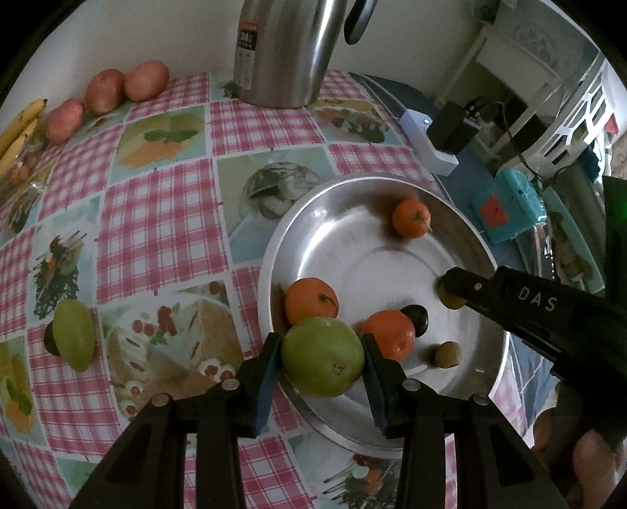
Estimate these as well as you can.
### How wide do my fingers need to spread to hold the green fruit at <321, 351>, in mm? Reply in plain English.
37 millimetres or so.

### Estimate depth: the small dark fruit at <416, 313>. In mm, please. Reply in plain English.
About 175 millimetres from the camera.

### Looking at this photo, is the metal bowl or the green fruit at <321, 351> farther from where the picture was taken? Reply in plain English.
I think the metal bowl.

